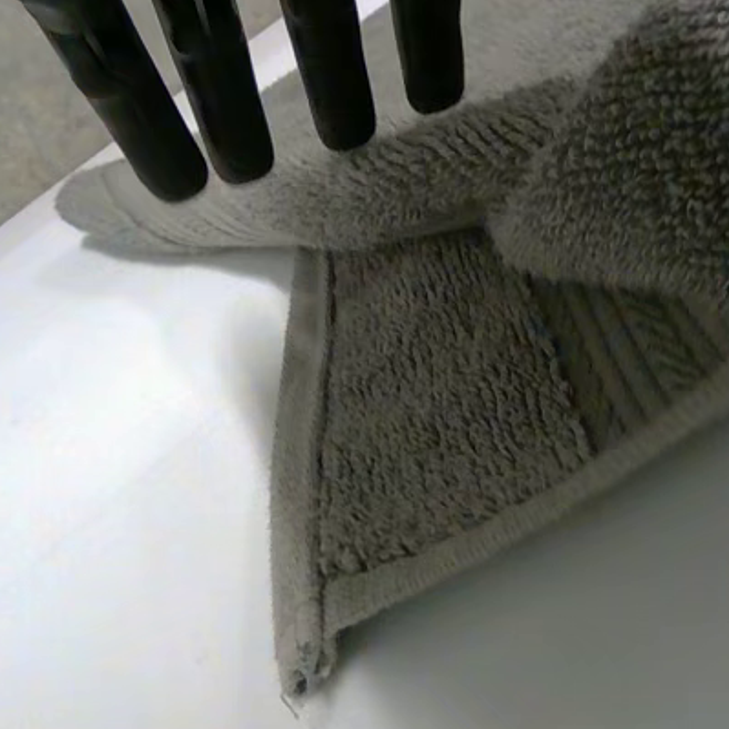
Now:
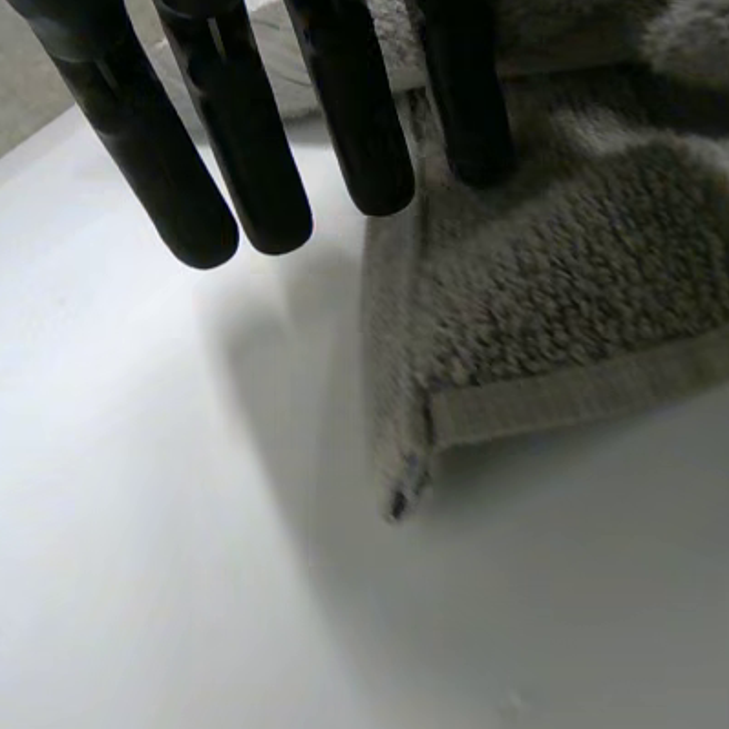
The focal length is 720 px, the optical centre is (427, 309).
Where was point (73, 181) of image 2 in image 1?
[33, 286]
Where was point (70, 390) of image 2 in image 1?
[23, 513]
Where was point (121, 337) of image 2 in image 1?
[73, 457]
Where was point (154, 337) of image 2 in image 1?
[104, 458]
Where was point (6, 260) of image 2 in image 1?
out of view
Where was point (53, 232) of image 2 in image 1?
[12, 342]
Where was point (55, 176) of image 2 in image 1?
[16, 279]
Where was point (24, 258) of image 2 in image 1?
out of view
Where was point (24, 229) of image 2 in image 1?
out of view
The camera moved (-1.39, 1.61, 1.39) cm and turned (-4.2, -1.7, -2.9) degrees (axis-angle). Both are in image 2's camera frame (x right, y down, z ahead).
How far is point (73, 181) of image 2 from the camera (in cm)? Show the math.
In image 1: (33, 286)
Lens distortion: small
Corrected for the turn = (33, 286) rotated by (4.2, 1.7, 2.9) degrees = (61, 215)
Disparity in y = 215 - 181 = 34 px
Pixels from centre = 215 - 309 = -94 px
Depth = (focal length * move down - pixels from centre * move ahead) / disparity = (720 * 1.61 - (-94) * 1.39) / 34 = (1159.2 - (-130.66)) / 34 = 1289.86 / 34 = 37.9 cm
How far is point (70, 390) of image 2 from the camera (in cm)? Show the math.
In image 1: (23, 513)
Lens distortion: small
Corrected for the turn = (23, 513) rotated by (4.2, 1.7, 2.9) degrees = (49, 435)
Disparity in y = 435 - 390 = 45 px
Pixels from centre = 435 - 309 = 126 px
Depth = (focal length * move down - pixels from centre * move ahead) / disparity = (720 * 1.61 - 126 * 1.39) / 45 = (1159.2 - 175.14) / 45 = 984.06 / 45 = 21.9 cm
